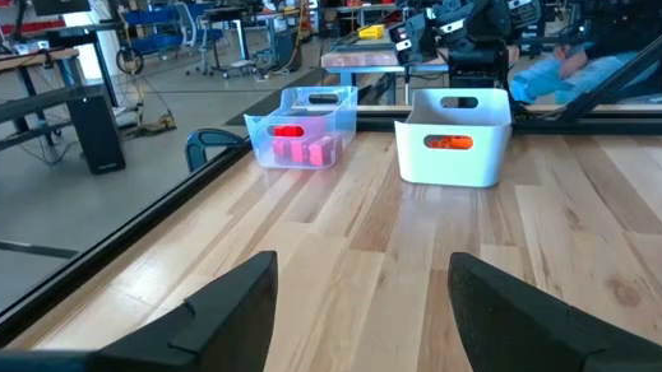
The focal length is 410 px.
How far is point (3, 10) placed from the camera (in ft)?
10.499

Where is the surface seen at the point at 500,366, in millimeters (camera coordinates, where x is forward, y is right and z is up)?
(80, 34, -36)

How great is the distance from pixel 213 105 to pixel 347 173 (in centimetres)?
428.4

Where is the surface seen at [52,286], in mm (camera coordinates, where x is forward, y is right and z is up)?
(364, -249, -90)

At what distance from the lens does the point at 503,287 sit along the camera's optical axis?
0.082 metres

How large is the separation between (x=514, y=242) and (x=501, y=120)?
249 millimetres

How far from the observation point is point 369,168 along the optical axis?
1.933ft

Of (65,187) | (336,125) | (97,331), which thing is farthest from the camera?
(65,187)

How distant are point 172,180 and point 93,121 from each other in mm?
772

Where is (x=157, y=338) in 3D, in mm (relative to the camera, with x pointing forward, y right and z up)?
(62, -27, -23)

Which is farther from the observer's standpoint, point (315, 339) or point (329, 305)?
point (329, 305)

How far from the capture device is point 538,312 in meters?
0.071

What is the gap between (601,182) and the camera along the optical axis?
495mm

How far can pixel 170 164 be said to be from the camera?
10.201 feet

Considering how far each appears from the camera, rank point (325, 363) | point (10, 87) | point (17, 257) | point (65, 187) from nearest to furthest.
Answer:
1. point (325, 363)
2. point (17, 257)
3. point (65, 187)
4. point (10, 87)

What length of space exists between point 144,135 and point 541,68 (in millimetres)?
3778

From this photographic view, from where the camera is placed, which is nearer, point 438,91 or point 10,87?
point 438,91

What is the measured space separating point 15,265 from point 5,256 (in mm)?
144

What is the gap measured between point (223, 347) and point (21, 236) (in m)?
2.815

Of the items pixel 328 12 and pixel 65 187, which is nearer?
pixel 65 187

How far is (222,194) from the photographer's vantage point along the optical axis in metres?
0.548

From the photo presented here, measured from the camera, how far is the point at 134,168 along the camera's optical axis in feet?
10.198

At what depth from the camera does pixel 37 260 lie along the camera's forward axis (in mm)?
2042
